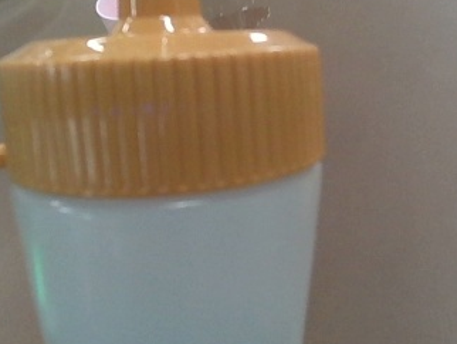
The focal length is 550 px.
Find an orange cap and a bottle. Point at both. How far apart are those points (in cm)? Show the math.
Orange cap: pixel (165, 107), depth ≈ 7.5 cm
Bottle: pixel (165, 138), depth ≈ 7.6 cm
Offset across the image ≈ 0.4 cm
Depth offset = 7.6 - 7.5 = 0.1 cm
Total distance = √(offset across the image² + depth offset²) = √(0.4² + 0.1²) = 0.4 cm
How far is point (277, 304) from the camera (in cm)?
27.1
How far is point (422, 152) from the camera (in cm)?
43.8
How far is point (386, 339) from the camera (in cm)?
33.9
